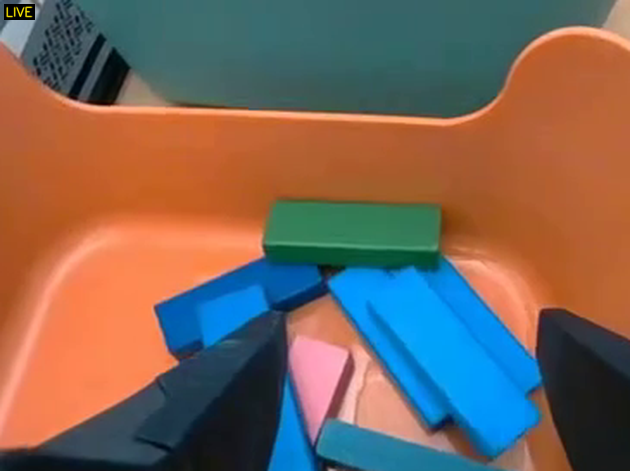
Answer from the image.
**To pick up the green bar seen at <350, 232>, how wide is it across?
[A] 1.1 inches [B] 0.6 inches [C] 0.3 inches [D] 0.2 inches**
A

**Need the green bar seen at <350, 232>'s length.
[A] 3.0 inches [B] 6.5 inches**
A

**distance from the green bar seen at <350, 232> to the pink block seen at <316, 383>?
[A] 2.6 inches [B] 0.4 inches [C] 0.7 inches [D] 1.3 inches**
A

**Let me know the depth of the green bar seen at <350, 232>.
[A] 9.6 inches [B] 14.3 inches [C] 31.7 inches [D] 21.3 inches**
A

